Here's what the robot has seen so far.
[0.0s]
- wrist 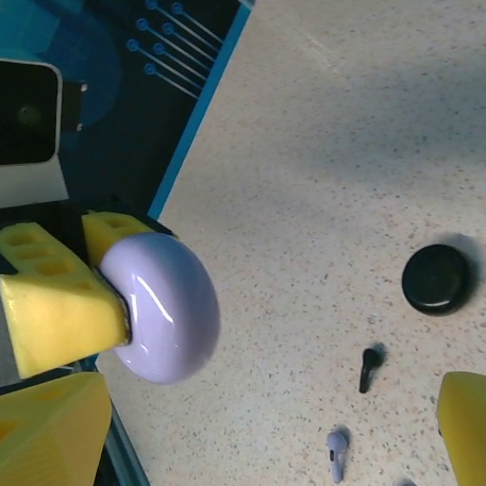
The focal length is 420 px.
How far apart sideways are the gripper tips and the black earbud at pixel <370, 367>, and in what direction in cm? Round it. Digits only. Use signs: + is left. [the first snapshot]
-7

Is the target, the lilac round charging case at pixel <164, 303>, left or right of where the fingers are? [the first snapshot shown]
left

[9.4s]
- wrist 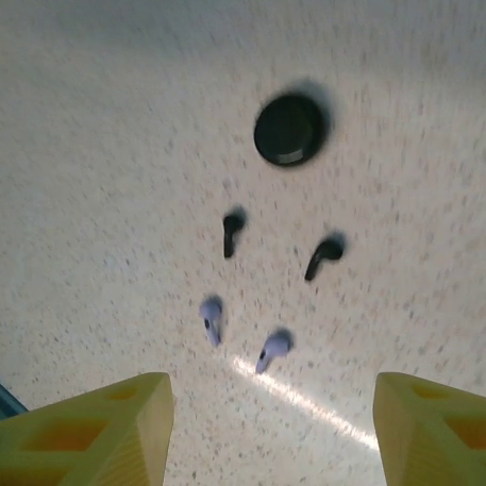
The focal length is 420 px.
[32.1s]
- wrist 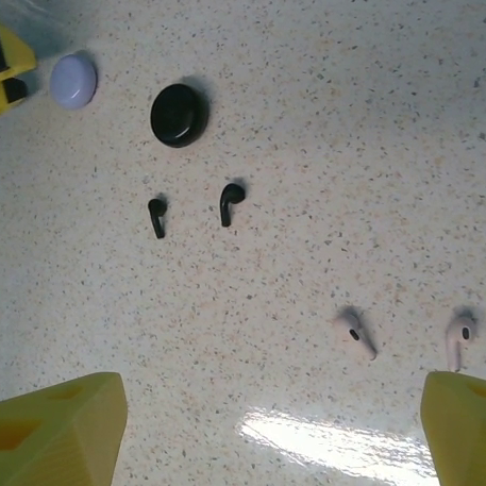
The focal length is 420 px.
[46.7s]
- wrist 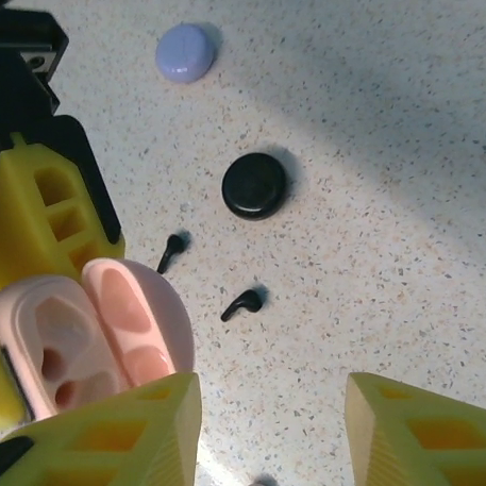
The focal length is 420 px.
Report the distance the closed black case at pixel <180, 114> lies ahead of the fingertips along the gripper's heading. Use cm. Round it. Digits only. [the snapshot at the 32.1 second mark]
25

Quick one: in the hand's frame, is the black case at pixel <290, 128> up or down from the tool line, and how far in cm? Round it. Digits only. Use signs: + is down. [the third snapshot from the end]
-2

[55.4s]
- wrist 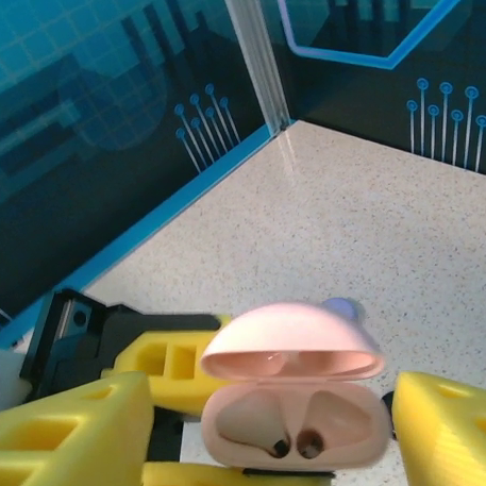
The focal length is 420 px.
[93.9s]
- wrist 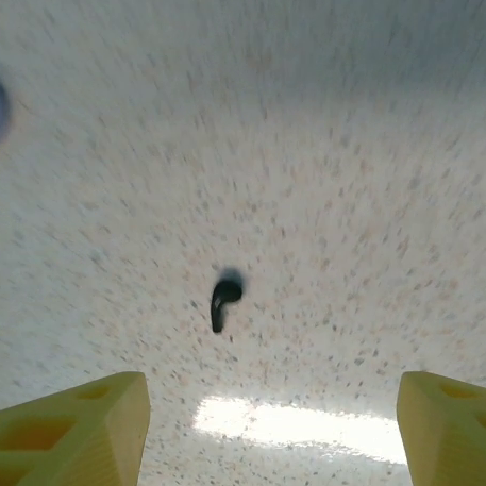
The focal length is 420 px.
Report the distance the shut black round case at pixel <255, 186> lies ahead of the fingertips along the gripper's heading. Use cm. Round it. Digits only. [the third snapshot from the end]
21

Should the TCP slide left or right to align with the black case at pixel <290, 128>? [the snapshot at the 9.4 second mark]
right

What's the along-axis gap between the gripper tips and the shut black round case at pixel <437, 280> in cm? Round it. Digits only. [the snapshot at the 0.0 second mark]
16

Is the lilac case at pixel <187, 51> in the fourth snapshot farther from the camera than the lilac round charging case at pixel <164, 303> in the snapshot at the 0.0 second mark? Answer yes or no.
yes

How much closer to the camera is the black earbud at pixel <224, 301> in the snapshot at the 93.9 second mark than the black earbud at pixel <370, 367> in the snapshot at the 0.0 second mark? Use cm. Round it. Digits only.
7

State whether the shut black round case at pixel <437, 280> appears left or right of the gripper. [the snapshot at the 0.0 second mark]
right

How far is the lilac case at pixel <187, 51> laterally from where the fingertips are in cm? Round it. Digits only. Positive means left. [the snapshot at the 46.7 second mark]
+7

